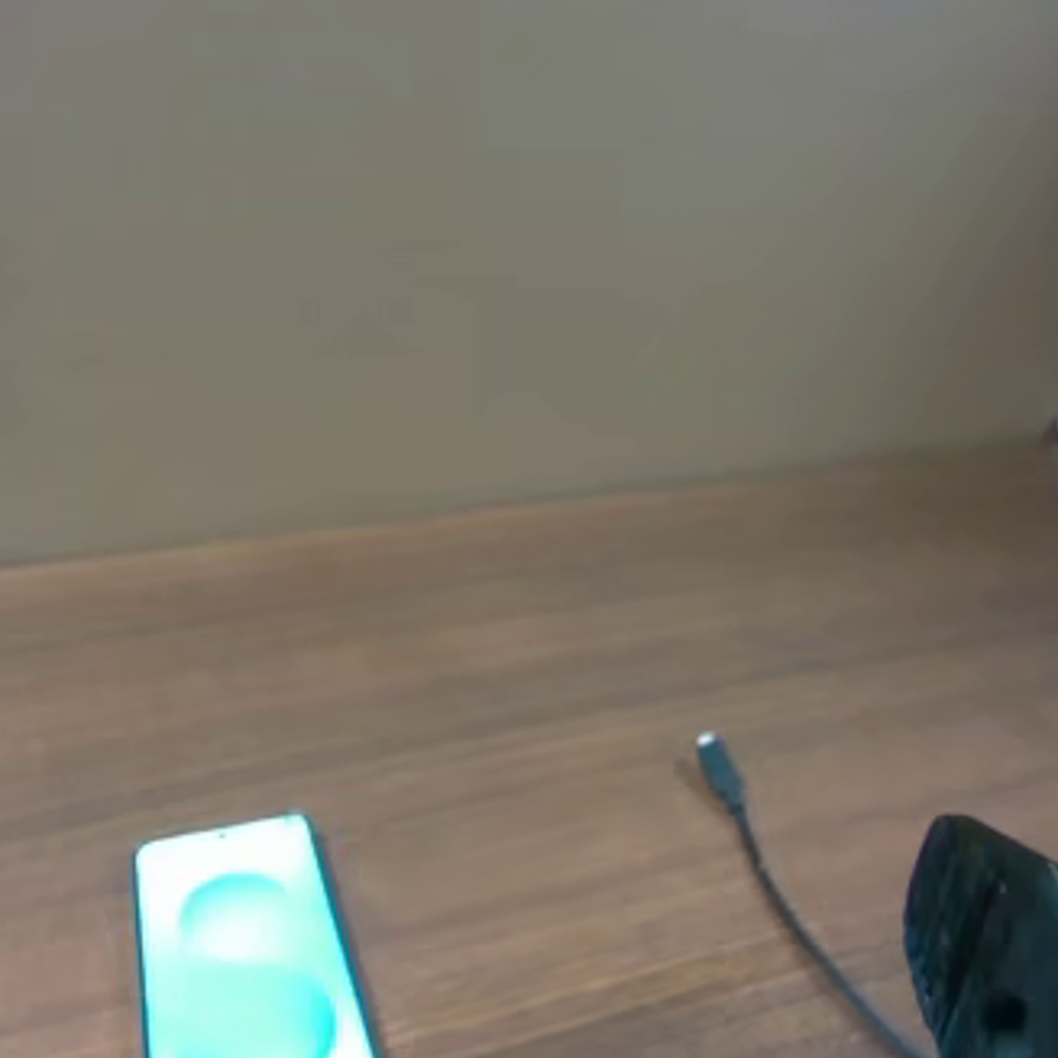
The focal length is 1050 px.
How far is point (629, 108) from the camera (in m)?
0.627
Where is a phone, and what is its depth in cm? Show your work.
Pixel: (253, 991)
Endpoints: (139, 955), (345, 942)
Span in the image = sqrt((345 - 139)**2 + (955 - 942)**2) = 206 px
True span ~ 7.1 cm
Distance = focal length * true span / span in the image = 1050 * 7.1 / 206 = 36.2 cm
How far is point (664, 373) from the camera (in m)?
0.712
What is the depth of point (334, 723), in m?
0.488
